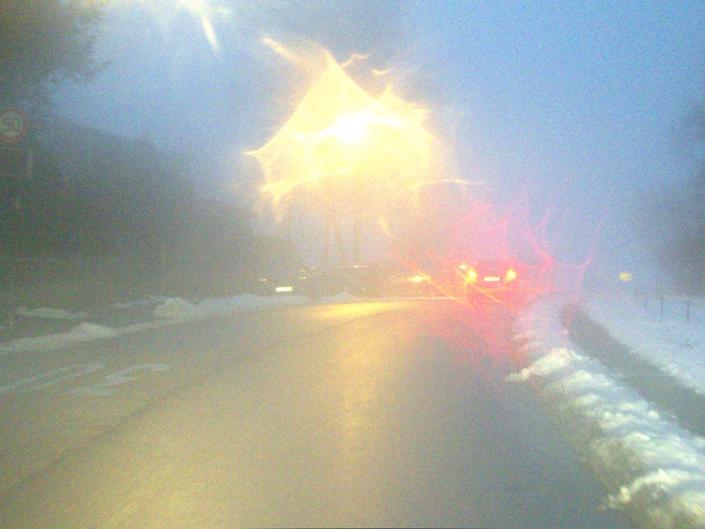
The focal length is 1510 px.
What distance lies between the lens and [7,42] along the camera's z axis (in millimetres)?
25932

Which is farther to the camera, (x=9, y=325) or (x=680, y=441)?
(x=9, y=325)

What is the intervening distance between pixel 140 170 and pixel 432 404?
34.0 meters

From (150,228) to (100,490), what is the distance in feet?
124

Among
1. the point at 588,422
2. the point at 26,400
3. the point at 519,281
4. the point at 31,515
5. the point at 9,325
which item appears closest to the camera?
the point at 31,515

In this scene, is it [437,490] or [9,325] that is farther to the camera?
[9,325]

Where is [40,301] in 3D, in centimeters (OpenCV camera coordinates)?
(-655, 77, 3177)

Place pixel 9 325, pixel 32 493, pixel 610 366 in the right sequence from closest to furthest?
1. pixel 32 493
2. pixel 610 366
3. pixel 9 325

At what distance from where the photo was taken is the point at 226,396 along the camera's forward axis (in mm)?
14401

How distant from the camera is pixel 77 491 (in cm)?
900

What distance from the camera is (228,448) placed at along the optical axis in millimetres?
10981

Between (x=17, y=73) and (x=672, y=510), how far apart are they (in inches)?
803

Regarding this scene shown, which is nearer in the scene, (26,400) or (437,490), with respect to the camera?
(437,490)

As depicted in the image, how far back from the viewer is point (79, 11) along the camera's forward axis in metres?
35.4

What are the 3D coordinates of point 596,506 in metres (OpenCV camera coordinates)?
(1.41, 1.39, 8.71)

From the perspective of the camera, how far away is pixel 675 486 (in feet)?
27.7

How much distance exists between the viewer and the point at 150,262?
42407mm

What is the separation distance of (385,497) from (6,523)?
2.18 m

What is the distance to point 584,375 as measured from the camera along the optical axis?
14.2 metres

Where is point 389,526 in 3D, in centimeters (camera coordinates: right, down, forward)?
(20, 137, 798)

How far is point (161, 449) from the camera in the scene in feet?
35.5

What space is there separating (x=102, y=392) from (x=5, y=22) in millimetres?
12534

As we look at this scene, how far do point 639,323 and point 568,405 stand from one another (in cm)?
1110
